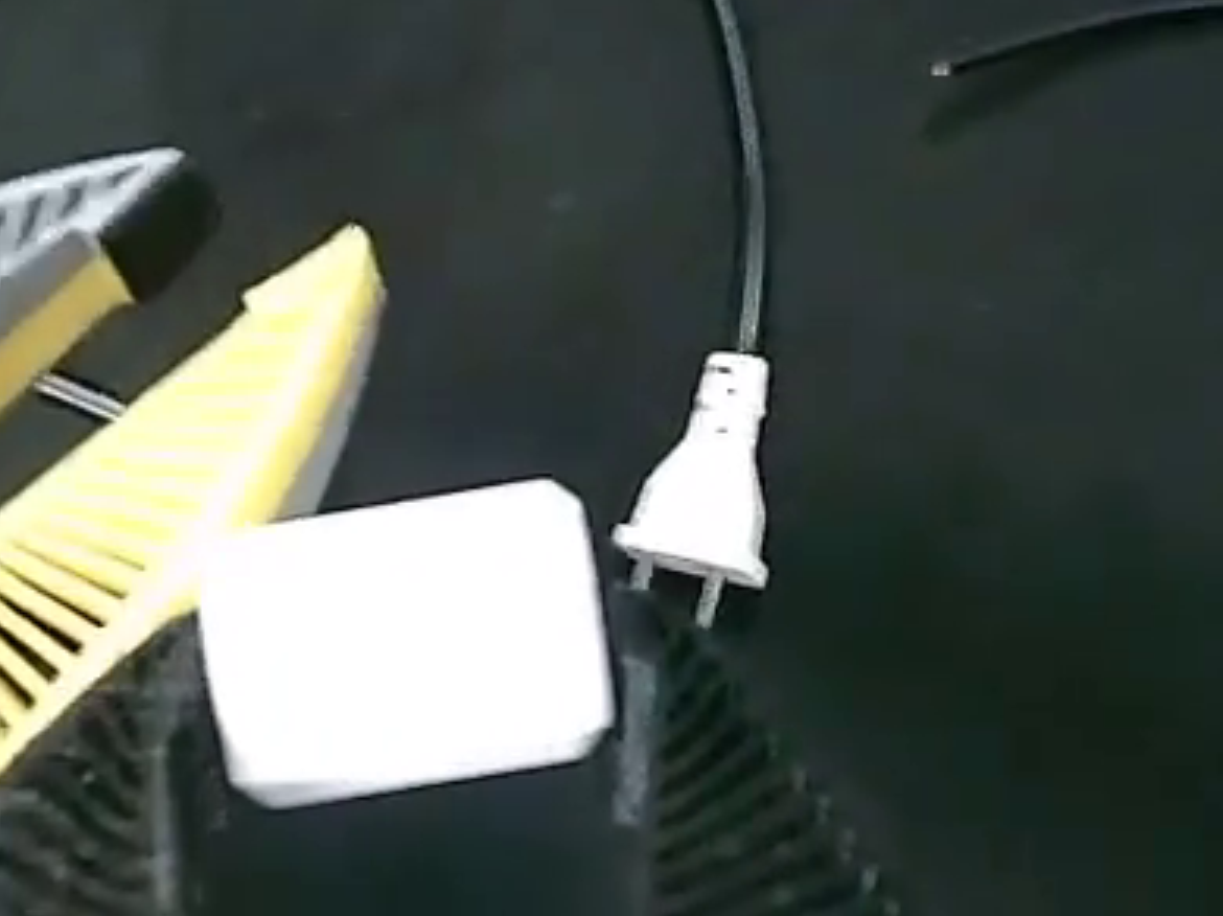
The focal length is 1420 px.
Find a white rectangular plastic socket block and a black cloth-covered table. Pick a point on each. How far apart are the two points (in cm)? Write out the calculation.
White rectangular plastic socket block: at (409, 619), depth ≈ 12.3 cm
Black cloth-covered table: at (1193, 666), depth ≈ 24.6 cm
Offset across the image ≈ 13.0 cm
Depth offset = 24.6 - 12.3 = 12.3 cm
Straight-line distance = √(offset across the image² + depth offset²) = √(13.0² + 12.3²) = 17.9 cm
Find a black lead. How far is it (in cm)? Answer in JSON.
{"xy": [707, 478], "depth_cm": 23.9}
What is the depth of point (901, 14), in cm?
25.8
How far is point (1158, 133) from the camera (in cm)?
25.4
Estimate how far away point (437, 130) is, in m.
0.261
